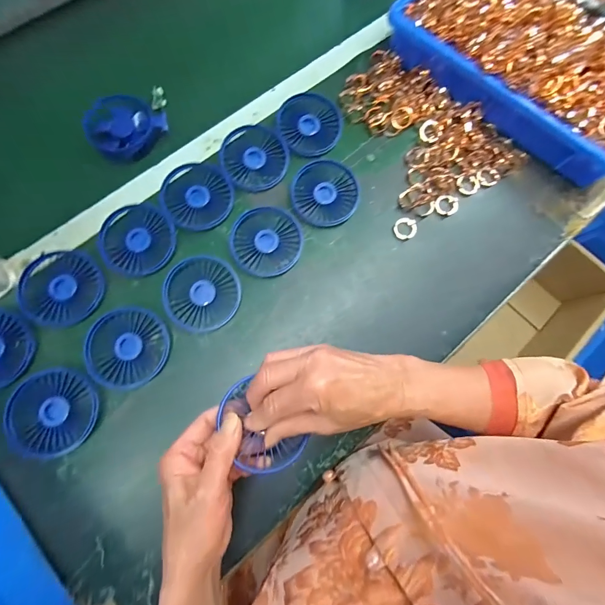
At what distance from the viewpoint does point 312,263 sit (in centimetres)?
40.5

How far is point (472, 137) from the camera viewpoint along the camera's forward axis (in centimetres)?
43.8

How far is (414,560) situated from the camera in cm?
20.3

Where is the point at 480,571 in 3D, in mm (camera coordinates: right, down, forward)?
(98, 147, 184)

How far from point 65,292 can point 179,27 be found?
0.687 m

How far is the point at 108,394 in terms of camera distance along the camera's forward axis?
0.363 m

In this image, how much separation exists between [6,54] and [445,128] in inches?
27.66

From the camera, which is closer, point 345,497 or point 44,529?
point 345,497

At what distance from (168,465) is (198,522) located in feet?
0.173

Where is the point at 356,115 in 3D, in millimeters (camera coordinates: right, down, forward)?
(76, -265, 447)

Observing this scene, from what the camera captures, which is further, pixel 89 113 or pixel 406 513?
pixel 89 113

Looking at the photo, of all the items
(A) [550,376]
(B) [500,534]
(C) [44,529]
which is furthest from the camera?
(C) [44,529]

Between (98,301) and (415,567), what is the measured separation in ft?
1.279

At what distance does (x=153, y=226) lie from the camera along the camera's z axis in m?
0.400

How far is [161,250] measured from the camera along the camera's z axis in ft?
1.302

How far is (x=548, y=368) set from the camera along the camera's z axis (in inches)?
11.96

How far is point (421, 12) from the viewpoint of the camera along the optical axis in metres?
0.417

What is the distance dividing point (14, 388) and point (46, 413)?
0.150 ft

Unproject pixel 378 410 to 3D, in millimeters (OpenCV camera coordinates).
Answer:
(63, 88, 273)

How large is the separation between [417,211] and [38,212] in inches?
23.83

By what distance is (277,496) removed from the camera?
0.360m

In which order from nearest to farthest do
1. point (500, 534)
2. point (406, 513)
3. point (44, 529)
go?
point (500, 534) → point (406, 513) → point (44, 529)
